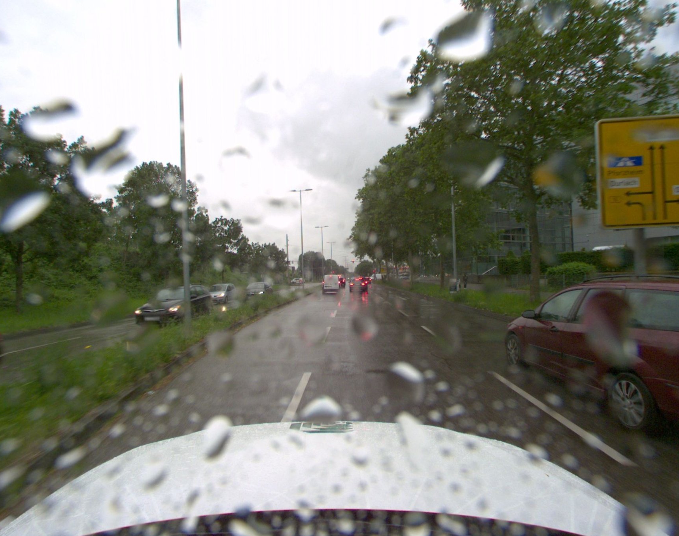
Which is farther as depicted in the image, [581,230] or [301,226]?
[301,226]

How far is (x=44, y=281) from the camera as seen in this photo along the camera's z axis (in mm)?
26242

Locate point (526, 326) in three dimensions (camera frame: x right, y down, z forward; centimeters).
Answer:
(283, 89, 605)

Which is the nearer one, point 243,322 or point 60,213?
point 243,322

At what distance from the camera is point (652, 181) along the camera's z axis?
386 inches

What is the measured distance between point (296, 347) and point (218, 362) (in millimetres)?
1911

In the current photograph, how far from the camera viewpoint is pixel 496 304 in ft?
54.4

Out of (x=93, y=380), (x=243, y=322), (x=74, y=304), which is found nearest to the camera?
(x=93, y=380)

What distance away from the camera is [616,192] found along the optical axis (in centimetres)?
982

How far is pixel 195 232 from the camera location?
101 ft

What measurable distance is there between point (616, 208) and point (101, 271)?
122ft

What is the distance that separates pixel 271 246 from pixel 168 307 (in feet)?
207

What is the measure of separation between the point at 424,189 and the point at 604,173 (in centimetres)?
777

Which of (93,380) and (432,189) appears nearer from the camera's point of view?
(93,380)

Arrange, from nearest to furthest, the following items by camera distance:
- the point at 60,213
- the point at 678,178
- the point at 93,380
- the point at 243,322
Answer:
1. the point at 93,380
2. the point at 678,178
3. the point at 243,322
4. the point at 60,213

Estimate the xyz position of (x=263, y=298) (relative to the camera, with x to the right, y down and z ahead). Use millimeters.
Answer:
(-3889, 1526, 18978)

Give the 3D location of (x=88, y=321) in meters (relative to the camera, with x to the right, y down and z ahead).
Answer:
(-11.48, 2.41, 16.70)

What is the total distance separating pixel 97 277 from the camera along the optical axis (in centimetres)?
3074

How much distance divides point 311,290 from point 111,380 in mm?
33739

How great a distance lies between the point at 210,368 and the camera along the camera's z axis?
6.61 metres

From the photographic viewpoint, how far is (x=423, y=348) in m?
8.34

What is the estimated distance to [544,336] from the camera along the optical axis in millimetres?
5410

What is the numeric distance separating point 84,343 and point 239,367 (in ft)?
9.52
